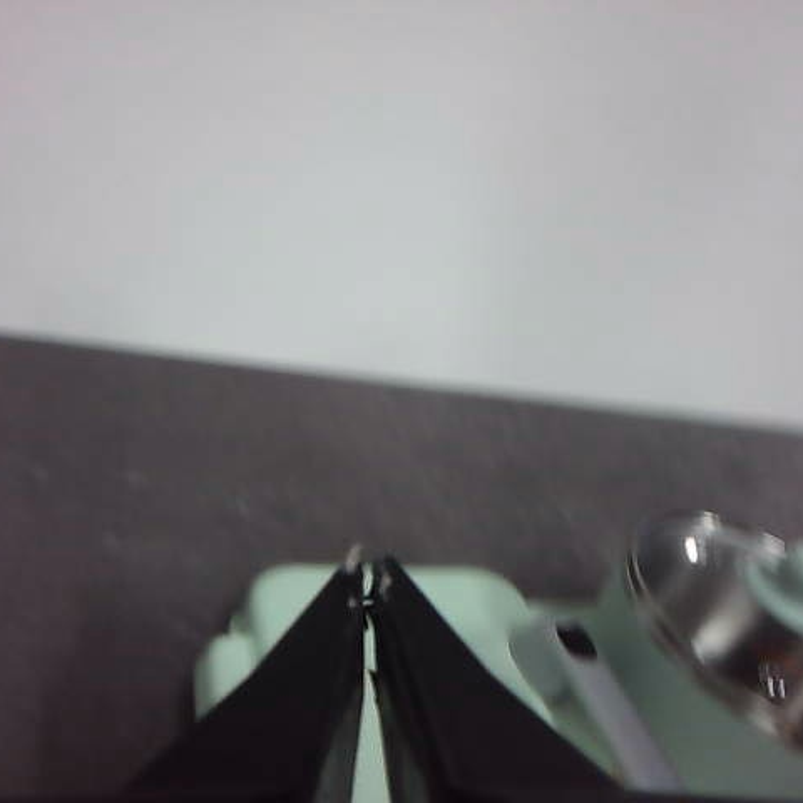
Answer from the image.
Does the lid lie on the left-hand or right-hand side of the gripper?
right
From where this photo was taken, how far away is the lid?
41 cm
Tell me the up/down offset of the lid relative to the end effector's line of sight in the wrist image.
down: 18 cm
